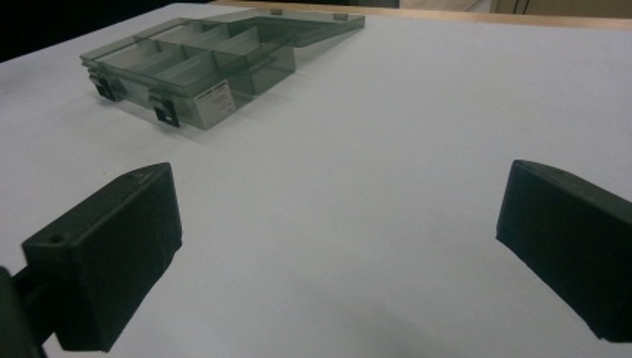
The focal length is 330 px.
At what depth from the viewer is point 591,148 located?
186 millimetres

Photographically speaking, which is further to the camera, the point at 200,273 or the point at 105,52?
the point at 105,52

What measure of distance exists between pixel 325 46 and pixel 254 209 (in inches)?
10.10

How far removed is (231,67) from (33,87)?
1.078ft

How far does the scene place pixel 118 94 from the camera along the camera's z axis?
0.338m

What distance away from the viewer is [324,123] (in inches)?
9.93

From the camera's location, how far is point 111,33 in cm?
57.3

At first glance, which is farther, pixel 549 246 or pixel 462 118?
pixel 462 118

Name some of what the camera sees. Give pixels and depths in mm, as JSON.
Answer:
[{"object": "box", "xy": [194, 70], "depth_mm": 297}]

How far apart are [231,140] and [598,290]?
230 millimetres

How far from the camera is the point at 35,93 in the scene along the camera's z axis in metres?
0.396

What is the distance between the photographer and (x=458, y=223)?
0.535 ft

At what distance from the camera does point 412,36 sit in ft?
1.195

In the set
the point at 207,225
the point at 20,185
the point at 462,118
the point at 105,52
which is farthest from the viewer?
the point at 105,52

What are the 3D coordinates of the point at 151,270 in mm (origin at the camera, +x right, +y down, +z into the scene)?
(-39, 22, 76)

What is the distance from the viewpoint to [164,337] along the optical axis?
141mm

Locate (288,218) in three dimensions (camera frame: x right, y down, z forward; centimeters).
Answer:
(-1.5, 2.2, 18.3)

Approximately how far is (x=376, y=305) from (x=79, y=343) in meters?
0.109
